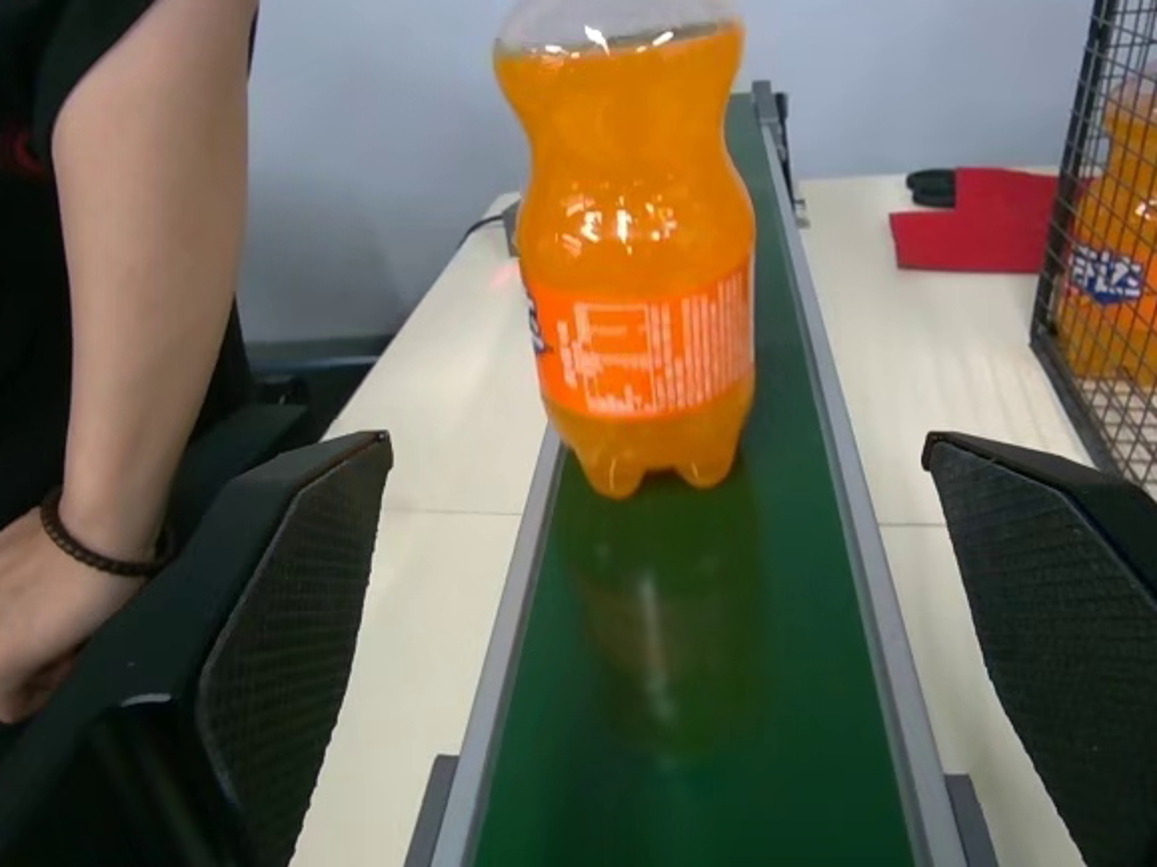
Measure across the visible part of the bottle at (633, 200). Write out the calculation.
True size ≈ 5.6 cm
Opposite edges: (522, 206), (747, 194)
Size in pixels = √((747 - 522)² + (206 - 194)²) = 225 px
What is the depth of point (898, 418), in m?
0.35
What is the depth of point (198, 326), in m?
0.39
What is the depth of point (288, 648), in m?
0.07
